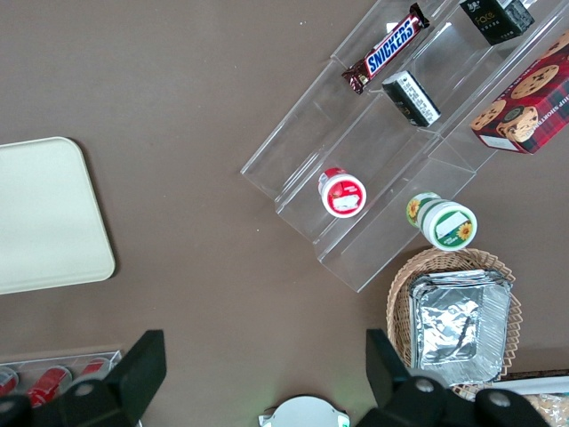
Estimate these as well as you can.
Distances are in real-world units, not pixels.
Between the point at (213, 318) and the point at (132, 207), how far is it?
25.5cm.

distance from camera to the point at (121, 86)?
55.3cm.

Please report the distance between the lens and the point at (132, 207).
61.0cm.

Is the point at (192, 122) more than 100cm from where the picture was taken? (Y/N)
N.

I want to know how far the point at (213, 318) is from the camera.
67.6cm.

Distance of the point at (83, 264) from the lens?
63.4cm.

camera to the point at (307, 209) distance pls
60.7cm.

